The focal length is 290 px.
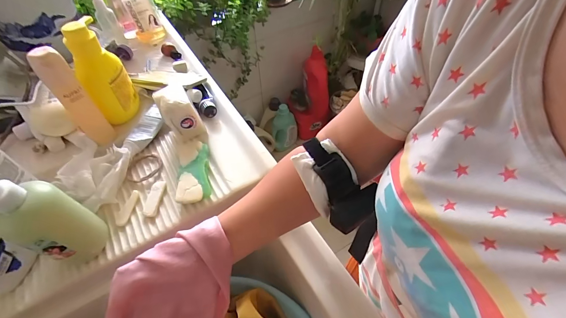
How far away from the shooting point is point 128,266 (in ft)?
1.100

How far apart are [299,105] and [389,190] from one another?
1417 millimetres

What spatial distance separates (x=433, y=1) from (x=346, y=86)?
166.9 centimetres

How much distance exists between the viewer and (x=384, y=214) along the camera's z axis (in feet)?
0.864

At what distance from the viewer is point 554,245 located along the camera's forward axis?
16.3 cm

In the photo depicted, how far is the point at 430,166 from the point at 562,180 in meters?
0.075

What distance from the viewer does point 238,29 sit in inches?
45.65

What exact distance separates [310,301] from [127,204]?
32.5cm

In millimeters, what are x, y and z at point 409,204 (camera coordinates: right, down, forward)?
(103, 38, 234)

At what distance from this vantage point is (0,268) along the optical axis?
0.359 metres

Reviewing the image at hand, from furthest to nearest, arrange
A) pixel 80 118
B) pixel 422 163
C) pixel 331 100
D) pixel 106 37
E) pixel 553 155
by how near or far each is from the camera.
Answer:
pixel 331 100
pixel 106 37
pixel 80 118
pixel 422 163
pixel 553 155

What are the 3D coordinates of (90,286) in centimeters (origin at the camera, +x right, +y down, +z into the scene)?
(-26.9, 17.9, 40.0)

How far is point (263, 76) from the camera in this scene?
5.077 feet

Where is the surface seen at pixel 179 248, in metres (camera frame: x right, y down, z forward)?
(-0.118, 0.103, 0.327)

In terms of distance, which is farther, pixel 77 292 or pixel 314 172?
pixel 77 292

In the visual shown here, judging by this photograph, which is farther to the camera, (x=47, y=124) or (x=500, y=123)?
(x=47, y=124)

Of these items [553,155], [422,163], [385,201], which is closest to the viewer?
[553,155]

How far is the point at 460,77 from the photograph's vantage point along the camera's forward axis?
202 mm

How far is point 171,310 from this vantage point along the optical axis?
338 millimetres

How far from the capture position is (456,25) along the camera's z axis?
196 mm

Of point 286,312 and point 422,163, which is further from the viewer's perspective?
point 286,312

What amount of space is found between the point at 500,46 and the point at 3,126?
744 millimetres

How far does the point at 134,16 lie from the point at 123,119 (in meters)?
0.308
